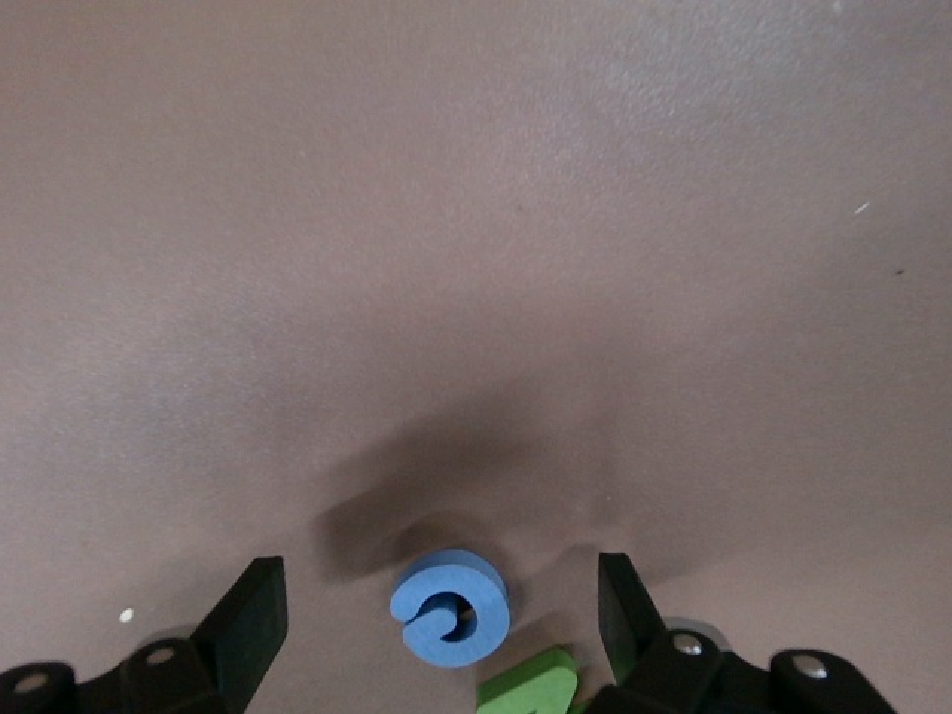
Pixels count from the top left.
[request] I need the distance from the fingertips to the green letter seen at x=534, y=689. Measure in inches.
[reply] 1.6 in
